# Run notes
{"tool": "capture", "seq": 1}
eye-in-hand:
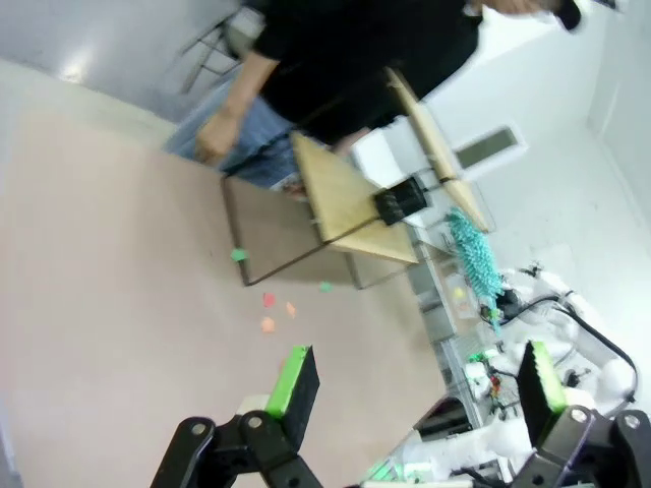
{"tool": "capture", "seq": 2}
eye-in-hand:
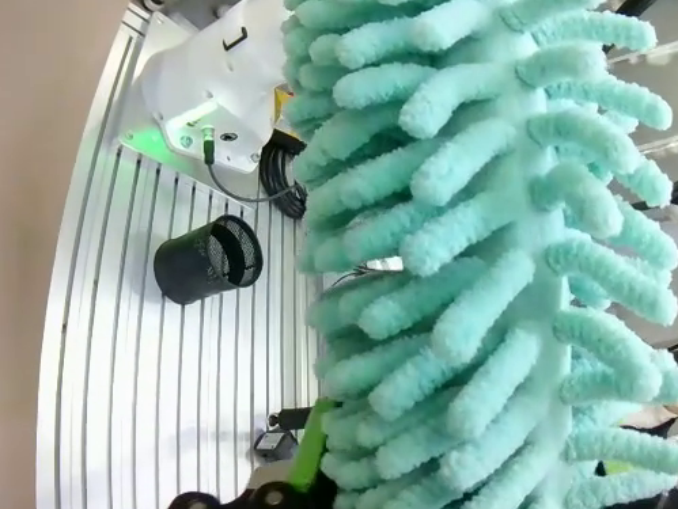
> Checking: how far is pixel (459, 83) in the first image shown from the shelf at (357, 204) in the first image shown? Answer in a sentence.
I'd say 2001mm.
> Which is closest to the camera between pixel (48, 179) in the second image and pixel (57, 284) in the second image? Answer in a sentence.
Pixel (48, 179) in the second image is in front.
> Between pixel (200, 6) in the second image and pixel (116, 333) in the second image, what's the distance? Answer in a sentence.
It's about 1501mm.
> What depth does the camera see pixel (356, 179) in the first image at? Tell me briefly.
Looks like 748mm.
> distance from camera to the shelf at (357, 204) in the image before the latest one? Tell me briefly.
Roughly 681mm from the viewpoint.
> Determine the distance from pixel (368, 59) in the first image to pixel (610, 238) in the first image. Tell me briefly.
Just about 3065mm.
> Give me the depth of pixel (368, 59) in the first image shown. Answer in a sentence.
I'd estimate 667mm.
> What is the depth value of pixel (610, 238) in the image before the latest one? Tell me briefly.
Somewhere near 2539mm.
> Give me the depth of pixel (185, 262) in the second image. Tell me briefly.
About 517mm.
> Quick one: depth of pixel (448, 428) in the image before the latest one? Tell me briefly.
Approximately 1904mm.
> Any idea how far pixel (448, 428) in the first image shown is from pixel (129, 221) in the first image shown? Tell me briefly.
Approximately 2069mm.
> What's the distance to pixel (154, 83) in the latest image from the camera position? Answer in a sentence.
I'd say 537mm.
